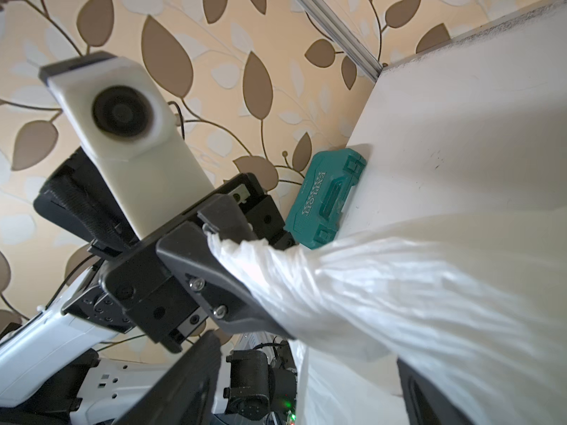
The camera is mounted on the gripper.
(1) Is the bag at x=253, y=257 set back farther from the camera than the spot at pixel x=550, y=186? (Y/N)
Solution: N
(2) which one is more distant the dark green tool case at x=326, y=202 or the spot at pixel x=534, y=89
Solution: the dark green tool case at x=326, y=202
(3) Depth of the spot at pixel x=172, y=148 from the viewer?
Solution: 0.133 metres
